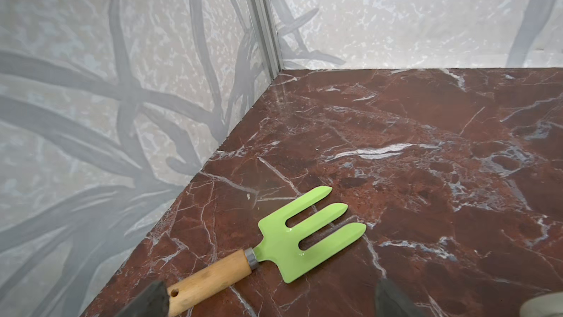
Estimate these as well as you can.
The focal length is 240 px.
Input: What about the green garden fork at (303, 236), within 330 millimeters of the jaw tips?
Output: yes
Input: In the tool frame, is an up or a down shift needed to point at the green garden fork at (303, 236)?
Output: down
